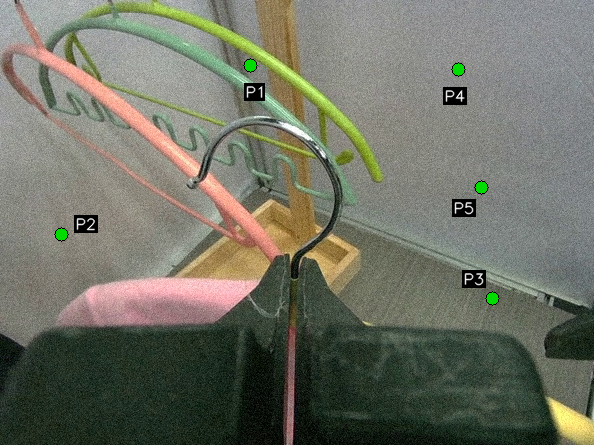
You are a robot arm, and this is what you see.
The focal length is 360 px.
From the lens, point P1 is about 0.707 meters away.
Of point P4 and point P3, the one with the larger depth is point P3.
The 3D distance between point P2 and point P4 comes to 0.638 meters.
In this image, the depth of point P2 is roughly 0.565 meters.
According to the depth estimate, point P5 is 0.599 meters from the camera.
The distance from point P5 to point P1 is 0.481 meters.
